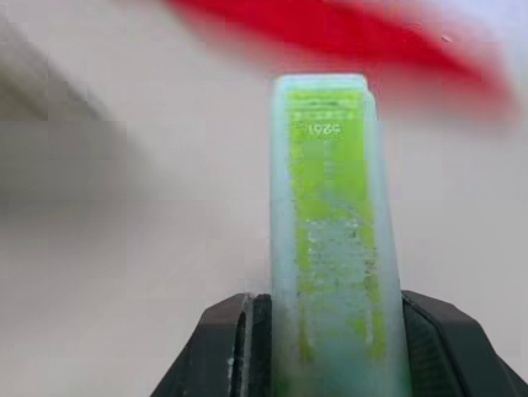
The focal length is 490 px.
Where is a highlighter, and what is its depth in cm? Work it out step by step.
Pixel: (324, 247)
Opposite edges: (272, 315), (402, 313)
Size in the image = √((402 - 272)² + (315 - 313)²) = 130 px
Physical size ≈ 2.3 cm
Depth = focal length × physical size / size in the image = 490 × 2.3 / 130 = 8.7 cm
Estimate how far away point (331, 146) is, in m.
0.103
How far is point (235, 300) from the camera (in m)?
0.091
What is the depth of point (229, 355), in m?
0.072
